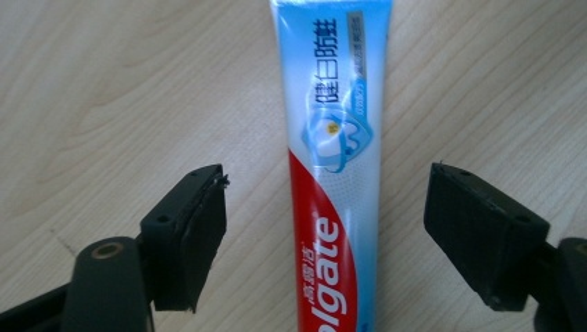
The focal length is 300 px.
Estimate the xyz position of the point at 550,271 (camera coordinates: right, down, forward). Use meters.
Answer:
(0.055, 0.023, 0.063)

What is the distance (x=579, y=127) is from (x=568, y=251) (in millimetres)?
117

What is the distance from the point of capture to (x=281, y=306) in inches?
6.71

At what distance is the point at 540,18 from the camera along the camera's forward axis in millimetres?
137

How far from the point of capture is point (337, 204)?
131 mm

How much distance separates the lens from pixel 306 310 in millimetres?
137

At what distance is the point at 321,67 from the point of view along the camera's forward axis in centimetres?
13.5

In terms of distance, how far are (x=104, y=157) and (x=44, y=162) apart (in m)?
0.041

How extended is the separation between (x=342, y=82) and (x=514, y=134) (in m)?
0.089

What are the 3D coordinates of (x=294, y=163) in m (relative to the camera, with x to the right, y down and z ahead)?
(0.001, -0.001, 0.138)

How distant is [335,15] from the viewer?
0.453ft

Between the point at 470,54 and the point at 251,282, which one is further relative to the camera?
the point at 251,282

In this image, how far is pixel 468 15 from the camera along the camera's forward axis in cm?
14.2

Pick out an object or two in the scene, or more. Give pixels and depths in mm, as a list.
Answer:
- light wooden table (104, 83): 171 mm

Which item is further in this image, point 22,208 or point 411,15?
point 22,208

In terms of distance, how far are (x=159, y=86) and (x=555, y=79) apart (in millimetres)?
199

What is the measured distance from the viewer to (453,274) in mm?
155

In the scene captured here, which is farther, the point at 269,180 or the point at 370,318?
the point at 269,180
